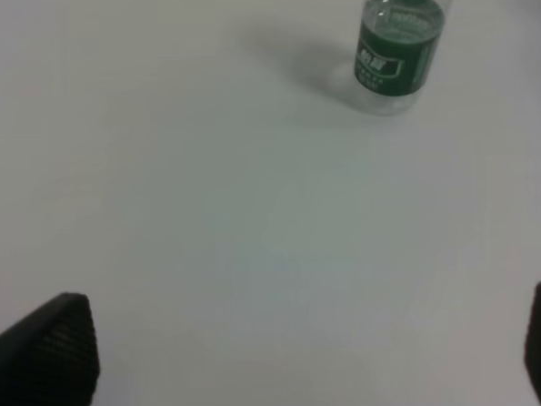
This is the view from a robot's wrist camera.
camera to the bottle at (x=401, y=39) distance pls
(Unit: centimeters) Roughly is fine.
approximately 37 centimeters
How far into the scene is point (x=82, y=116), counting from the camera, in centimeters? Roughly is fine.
approximately 43 centimeters
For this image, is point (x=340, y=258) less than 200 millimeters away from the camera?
nope
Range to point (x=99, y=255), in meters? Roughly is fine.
approximately 0.35 meters
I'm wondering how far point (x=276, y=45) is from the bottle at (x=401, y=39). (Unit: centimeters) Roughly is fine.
approximately 15 centimeters
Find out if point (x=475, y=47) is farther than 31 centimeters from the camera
yep
